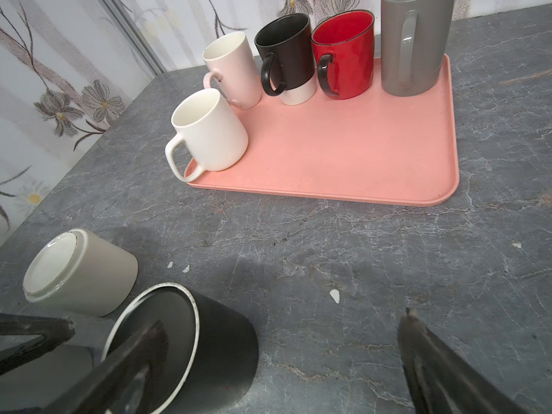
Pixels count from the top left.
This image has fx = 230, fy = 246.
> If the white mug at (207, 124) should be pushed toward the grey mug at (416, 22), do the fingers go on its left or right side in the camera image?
left
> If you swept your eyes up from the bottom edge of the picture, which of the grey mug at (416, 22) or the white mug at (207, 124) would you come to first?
the white mug
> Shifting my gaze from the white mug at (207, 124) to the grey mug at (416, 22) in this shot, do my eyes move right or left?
right
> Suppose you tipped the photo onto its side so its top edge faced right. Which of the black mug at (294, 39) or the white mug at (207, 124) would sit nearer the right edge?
the black mug
